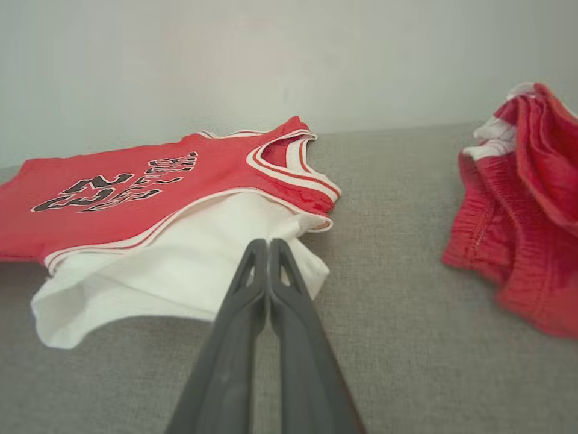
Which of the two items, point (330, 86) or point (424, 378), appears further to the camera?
point (330, 86)

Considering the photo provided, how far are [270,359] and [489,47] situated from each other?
1.499 ft

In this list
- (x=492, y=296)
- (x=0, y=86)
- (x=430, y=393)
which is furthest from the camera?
(x=0, y=86)

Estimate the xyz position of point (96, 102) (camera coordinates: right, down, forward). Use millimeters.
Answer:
(-351, -208, 514)

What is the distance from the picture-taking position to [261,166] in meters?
0.254

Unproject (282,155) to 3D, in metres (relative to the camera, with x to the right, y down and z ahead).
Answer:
(-0.006, -0.059, 0.284)

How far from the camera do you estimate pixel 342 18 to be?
1.253ft

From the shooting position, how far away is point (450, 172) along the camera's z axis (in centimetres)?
24.2

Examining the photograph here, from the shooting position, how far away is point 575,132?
14.6cm

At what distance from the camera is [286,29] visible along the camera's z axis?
0.398 m

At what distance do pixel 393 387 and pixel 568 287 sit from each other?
91 mm

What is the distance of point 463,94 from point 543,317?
0.384 m

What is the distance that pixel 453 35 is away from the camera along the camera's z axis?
0.376m

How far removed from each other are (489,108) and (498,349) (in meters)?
0.409

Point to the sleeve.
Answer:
[162,271]

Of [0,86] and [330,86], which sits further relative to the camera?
[0,86]

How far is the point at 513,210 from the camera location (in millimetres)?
154

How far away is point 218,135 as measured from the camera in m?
0.524
